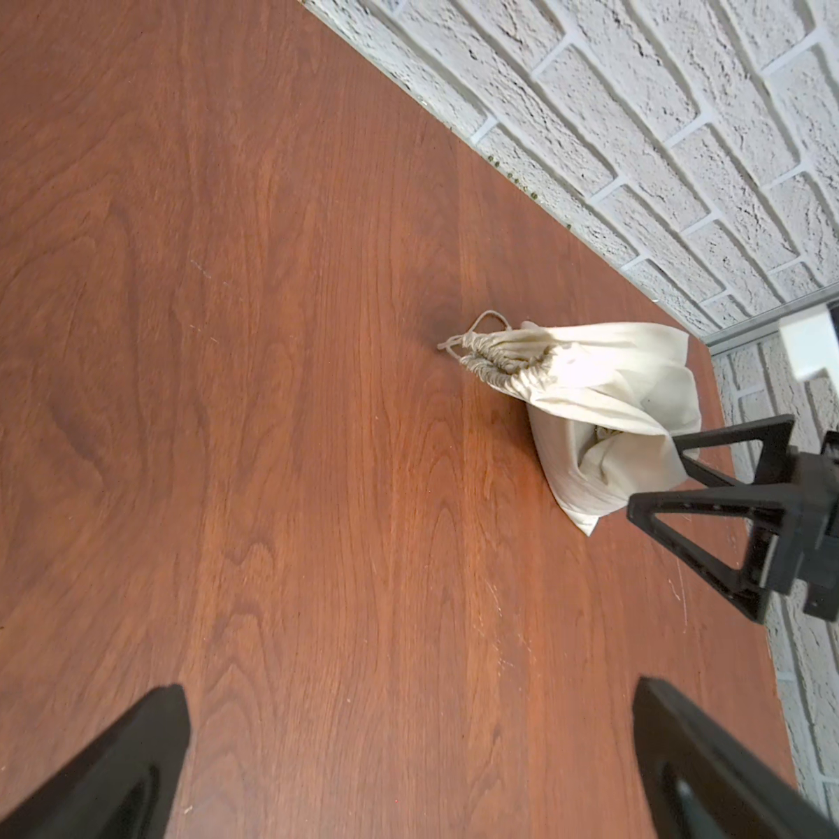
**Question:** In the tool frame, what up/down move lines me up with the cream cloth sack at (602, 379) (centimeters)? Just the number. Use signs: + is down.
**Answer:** 3.4

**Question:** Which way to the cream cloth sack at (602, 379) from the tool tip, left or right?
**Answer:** right

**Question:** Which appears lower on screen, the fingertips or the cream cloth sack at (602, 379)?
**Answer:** the fingertips

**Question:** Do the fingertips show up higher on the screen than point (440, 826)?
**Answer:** yes

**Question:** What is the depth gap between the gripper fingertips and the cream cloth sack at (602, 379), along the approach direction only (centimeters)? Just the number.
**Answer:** 25.8

